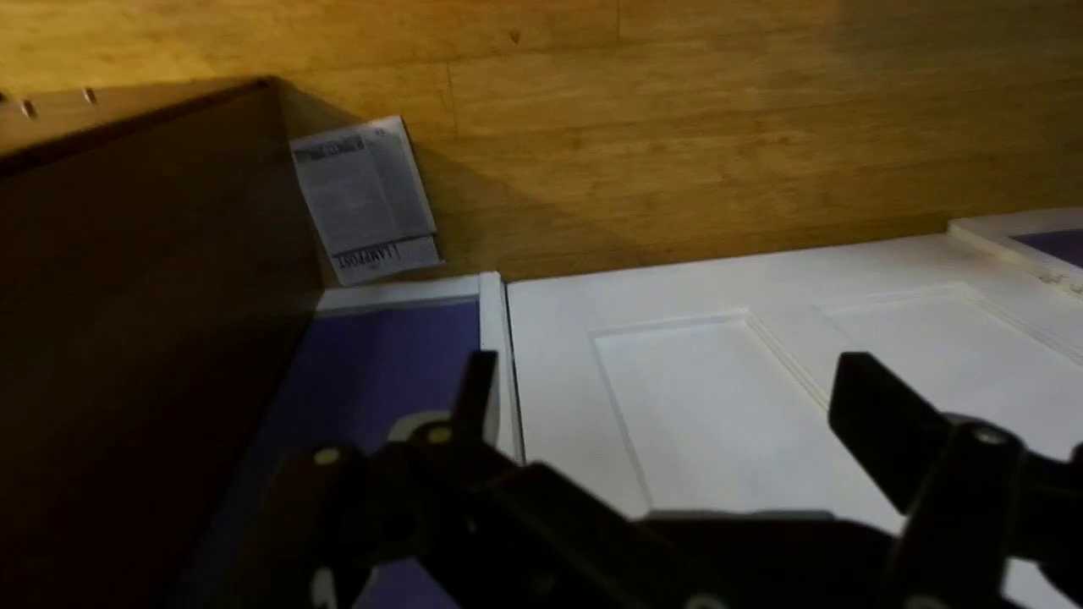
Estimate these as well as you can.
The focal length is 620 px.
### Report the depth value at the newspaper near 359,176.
42.9 inches

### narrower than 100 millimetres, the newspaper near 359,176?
nope

